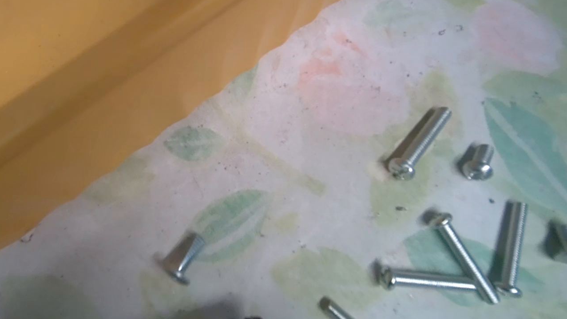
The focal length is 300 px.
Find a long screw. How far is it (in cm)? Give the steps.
Location: (401, 163)
Endpoints: (394, 177), (438, 107)
Size in pixels = √((438 - 394)² + (177 - 107)²) = 83 px
Actual size ≈ 3.4 cm
Distance from the camera = focal length × actual size / size in pixels = 300 × 3.4 / 83 = 12.3 cm
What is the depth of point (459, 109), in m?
0.121
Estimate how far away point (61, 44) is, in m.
0.119
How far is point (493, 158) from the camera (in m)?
0.117
